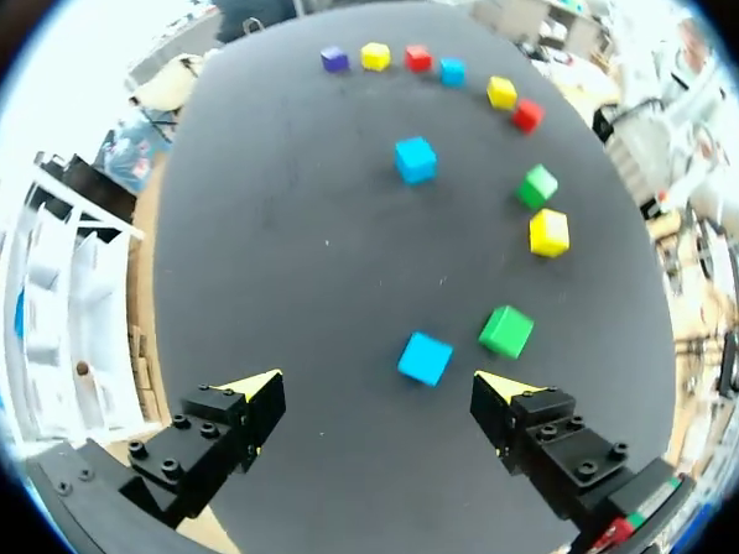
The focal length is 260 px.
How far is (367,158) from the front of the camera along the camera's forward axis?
10.20 inches

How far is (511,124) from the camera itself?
0.261m

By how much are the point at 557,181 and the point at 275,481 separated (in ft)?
1.491

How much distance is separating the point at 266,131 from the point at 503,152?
296 millimetres

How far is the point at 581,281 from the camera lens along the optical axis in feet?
0.680

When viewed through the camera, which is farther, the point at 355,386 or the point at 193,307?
the point at 193,307

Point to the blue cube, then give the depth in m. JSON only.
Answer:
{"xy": [425, 359], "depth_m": 0.180}

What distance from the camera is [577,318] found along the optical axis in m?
0.199

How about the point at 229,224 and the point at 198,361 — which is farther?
the point at 229,224

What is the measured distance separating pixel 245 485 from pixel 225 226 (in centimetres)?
28.6

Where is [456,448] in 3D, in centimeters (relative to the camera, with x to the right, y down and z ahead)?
(7.6, 15.2, 18.5)

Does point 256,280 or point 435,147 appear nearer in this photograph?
point 256,280

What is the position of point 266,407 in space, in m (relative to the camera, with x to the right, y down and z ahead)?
(-0.040, 0.051, 0.087)

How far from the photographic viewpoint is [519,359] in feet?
0.652

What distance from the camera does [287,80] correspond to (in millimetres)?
316

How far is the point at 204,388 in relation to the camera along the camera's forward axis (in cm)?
7.1

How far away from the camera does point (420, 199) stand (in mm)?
242

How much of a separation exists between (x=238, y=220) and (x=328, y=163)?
4.58 inches
